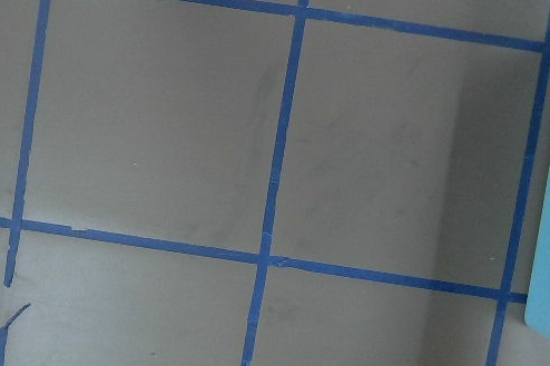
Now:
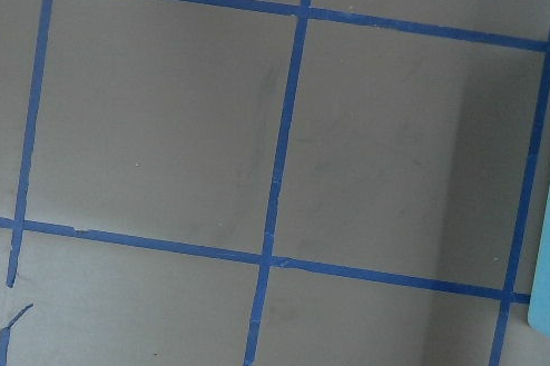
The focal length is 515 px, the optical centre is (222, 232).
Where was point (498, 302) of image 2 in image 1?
[495, 301]
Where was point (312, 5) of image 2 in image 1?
[310, 5]
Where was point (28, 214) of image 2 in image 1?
[26, 213]
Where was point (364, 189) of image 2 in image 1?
[362, 189]
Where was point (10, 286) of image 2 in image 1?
[8, 286]
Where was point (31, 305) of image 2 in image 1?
[29, 304]
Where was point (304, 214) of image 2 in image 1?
[302, 213]
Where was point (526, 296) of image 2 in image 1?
[522, 295]
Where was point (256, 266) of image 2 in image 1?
[254, 265]
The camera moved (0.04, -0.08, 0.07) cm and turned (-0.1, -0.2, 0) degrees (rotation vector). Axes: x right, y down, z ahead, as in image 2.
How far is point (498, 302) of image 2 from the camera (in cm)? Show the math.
Match in image 1: (495, 301)
Lens distortion: small
Without the rotation = (495, 301) rotated by (0.1, 0.2, 0) degrees = (497, 300)
Disparity in y = 300 - 302 = -2 px, too small to triangulate
Depth ≈ 50.6 cm
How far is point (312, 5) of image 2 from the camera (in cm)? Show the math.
Match in image 1: (310, 5)
Lens distortion: small
Without the rotation = (310, 5) rotated by (0.1, 0.2, 0) degrees = (312, 4)
Disparity in y = 4 - 5 = -1 px, too small to triangulate
Depth ≈ 48.9 cm
